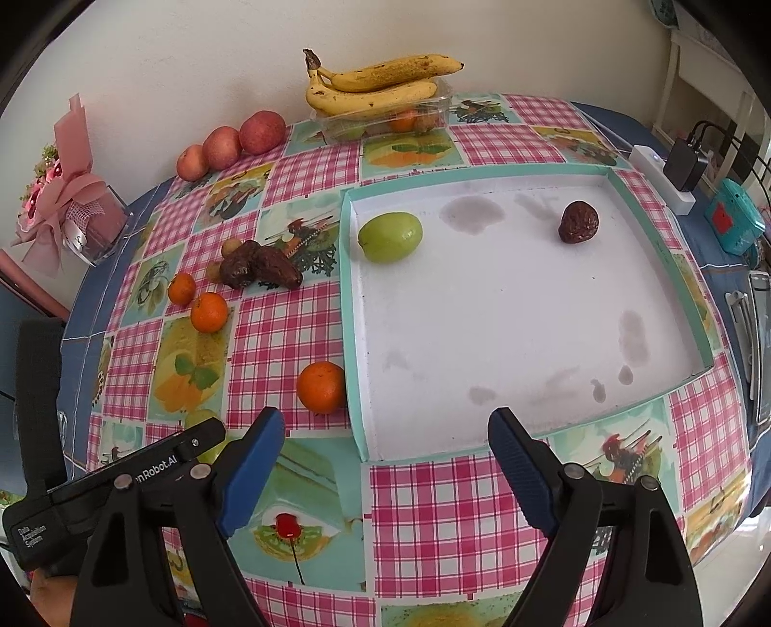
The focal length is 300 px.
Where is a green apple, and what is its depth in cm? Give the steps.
Position in the image: (390, 237)
Opposite edges: (363, 250), (420, 222)
Size in the image = sqrt((420 - 363)**2 + (250 - 222)**2) = 64 px
True size ~ 4.9 cm
Depth = focal length * true size / size in the image = 300 * 4.9 / 64 = 23.0 cm
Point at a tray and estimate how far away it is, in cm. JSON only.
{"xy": [530, 337], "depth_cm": 19.3}
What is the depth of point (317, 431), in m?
0.198
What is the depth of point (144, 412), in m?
0.231
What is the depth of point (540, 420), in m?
0.171
